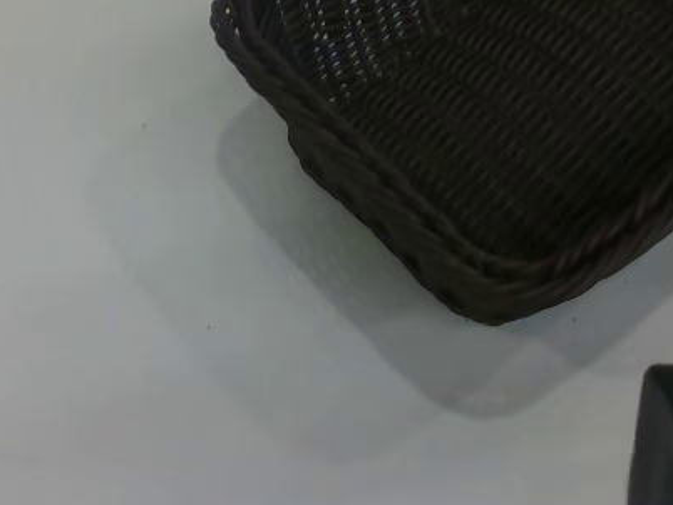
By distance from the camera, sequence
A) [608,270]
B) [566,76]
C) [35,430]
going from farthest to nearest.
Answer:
1. [566,76]
2. [35,430]
3. [608,270]

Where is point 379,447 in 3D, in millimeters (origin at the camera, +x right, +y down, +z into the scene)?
(17, 80, 423)

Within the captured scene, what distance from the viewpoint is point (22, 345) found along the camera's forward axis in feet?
1.485

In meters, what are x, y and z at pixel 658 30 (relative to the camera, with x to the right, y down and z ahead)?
(0.162, -0.112, 0.517)

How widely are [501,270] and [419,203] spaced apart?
38 millimetres

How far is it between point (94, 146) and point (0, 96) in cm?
6.3

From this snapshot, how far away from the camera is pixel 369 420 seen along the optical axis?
42.9cm

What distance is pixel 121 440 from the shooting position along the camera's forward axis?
1.405 feet

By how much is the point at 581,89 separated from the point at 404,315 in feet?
0.481

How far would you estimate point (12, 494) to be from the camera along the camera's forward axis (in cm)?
41.8

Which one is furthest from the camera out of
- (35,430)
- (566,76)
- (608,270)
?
(566,76)

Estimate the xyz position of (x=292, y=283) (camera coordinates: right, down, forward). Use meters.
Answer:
(-0.020, 0.014, 0.465)

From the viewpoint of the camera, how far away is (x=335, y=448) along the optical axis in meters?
0.423

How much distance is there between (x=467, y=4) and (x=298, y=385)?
0.223m

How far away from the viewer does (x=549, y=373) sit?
0.439m

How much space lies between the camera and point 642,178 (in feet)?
1.562

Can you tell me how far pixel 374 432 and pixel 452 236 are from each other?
0.102 meters

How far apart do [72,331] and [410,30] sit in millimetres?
220

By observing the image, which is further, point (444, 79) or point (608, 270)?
point (444, 79)

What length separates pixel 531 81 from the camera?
50.2 centimetres

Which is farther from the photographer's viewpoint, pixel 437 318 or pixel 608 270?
pixel 437 318

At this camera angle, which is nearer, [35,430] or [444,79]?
[35,430]

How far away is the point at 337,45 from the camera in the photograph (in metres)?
0.485
